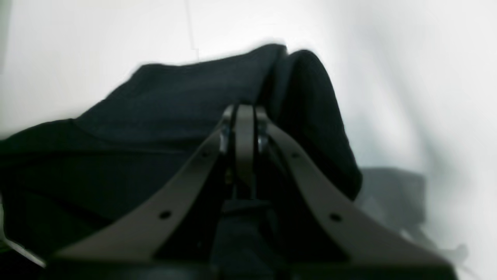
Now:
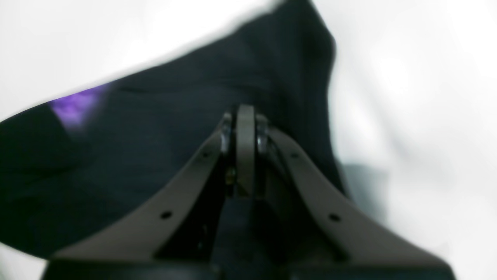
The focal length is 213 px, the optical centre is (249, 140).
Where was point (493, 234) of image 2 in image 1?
out of view
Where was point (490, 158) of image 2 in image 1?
out of view
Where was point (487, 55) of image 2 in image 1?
out of view
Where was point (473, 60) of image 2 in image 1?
out of view
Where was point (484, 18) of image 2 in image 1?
out of view
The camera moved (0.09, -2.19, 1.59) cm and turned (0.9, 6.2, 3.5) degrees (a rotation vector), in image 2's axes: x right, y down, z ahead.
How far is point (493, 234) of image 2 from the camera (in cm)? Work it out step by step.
Match in image 1: out of view, so can't triangulate
Estimated depth ≈ 13.0 cm
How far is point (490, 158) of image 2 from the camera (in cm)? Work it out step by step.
Match in image 1: out of view, so can't triangulate
Estimated depth ≈ 12.7 cm
